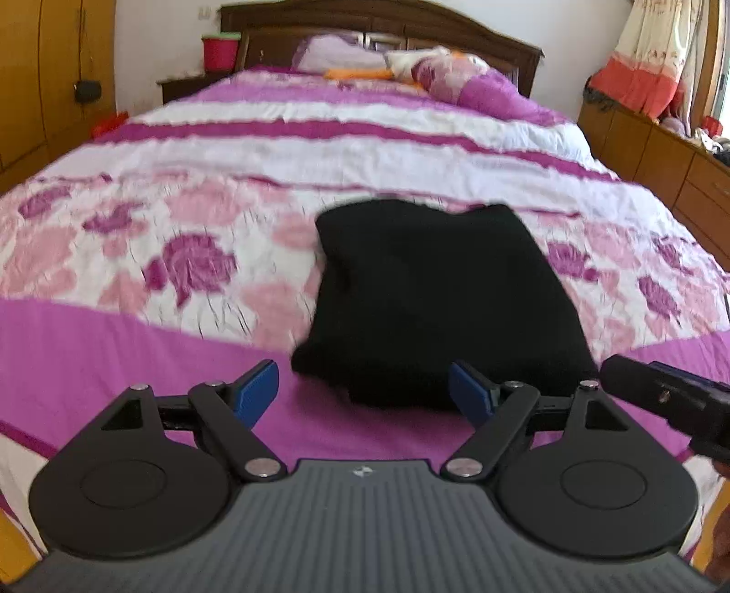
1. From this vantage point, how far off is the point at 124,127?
about 70.2 centimeters
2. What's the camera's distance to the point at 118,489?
about 4.3 centimeters
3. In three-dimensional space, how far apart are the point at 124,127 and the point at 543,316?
about 103.8 centimeters
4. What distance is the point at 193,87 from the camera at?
about 157.6 centimeters
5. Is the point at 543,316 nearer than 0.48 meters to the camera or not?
yes
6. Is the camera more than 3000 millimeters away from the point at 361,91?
no
